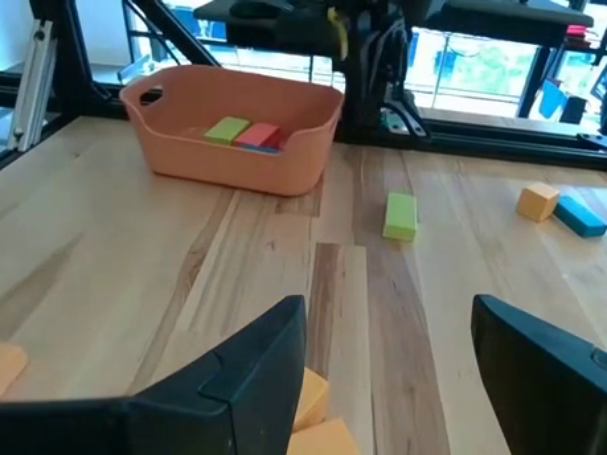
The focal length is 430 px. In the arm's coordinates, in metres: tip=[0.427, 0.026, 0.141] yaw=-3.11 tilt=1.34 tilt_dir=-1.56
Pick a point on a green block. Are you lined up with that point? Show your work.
Green block: pixel (400, 216)
Where the gripper would land, going straight down: below the picture
Gap right in the picture: about 0.045 m
Gap up in the picture: about 0.271 m
Picture right, in the arm's axes = (cos(yaw), sin(yaw)) = (cos(-3.11), sin(-3.11)) = (-1.000, -0.032)
Picture up, in the arm's axes = (-sin(yaw), cos(yaw)) = (0.032, -1.000)
Move = gap right * picture right + gap up * picture up = 0.045 * (-1.000, -0.032) + 0.271 * (0.032, -1.000) = (-0.036, -0.272) m
New position = tip + move = (0.427, 0.026) + (-0.036, -0.272) = (0.391, -0.246) m
Length of the move = sqrt((-0.036)^2 + (-0.272)^2) = 0.274 m
Lined up (within 0.02 m)? 0.274 >= 0.02, so no
